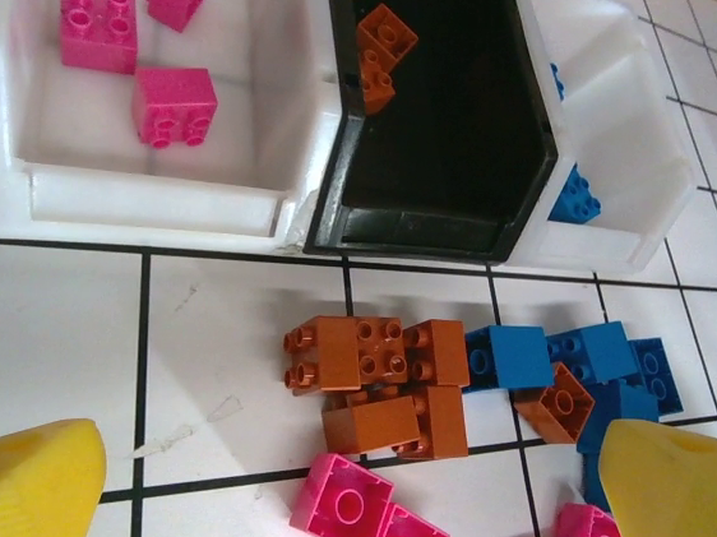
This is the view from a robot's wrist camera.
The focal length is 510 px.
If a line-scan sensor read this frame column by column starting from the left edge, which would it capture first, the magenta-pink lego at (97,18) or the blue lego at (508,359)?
the magenta-pink lego

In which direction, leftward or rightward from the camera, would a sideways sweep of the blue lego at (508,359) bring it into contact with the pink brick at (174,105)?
leftward

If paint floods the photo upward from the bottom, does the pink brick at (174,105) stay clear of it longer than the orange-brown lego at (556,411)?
yes

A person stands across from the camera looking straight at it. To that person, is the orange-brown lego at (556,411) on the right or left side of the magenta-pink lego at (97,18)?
left

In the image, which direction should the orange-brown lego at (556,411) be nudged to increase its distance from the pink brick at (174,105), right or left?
right

